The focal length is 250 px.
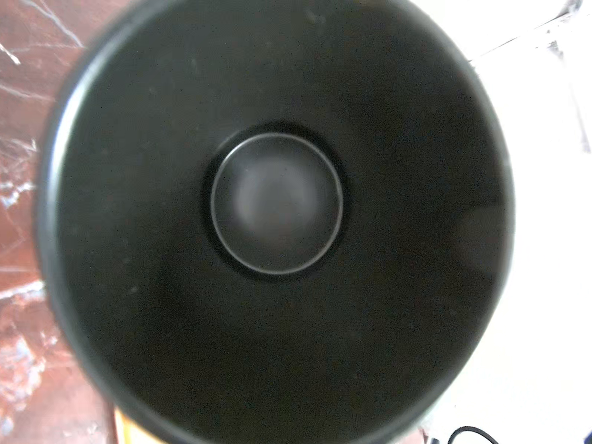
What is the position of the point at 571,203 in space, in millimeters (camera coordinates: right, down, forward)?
(569, -36, 529)

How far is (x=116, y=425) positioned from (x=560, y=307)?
0.770m

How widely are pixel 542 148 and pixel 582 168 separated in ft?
0.272

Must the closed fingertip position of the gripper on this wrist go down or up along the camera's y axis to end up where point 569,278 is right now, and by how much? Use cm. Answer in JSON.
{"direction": "down", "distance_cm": 6.1}

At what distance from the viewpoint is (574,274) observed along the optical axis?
1.749ft

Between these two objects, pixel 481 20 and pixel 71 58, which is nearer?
pixel 71 58

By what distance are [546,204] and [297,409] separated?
73.2cm

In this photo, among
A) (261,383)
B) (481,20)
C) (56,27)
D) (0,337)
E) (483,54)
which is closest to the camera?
(261,383)

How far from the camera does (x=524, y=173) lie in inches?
22.38

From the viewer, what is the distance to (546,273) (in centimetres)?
55.9

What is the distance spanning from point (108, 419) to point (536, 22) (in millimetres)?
885

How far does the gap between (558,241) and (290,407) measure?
738 mm

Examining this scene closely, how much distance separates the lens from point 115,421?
5.68 inches

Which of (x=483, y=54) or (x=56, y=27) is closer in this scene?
(x=56, y=27)

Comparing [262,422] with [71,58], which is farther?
[71,58]

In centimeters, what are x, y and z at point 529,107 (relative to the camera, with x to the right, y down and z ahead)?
(52.9, -24.4, 57.8)

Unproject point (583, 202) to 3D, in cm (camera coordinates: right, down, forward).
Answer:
(58.0, -3.6, 51.9)

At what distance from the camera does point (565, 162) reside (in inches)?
20.74

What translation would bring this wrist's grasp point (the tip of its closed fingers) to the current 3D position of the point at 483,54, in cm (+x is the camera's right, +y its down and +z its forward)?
(44.7, -42.0, 50.5)

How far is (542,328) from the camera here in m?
0.548

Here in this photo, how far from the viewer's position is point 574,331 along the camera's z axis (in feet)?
1.715

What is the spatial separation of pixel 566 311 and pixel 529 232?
0.533ft

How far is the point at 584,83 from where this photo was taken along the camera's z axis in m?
0.509

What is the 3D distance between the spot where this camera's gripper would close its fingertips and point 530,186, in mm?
713

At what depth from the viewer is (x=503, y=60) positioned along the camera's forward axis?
58.7 centimetres

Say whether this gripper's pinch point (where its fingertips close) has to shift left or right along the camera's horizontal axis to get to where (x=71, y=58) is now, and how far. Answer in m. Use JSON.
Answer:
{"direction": "left", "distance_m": 0.145}

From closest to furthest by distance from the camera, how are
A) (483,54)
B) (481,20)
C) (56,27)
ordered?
(56,27) < (481,20) < (483,54)
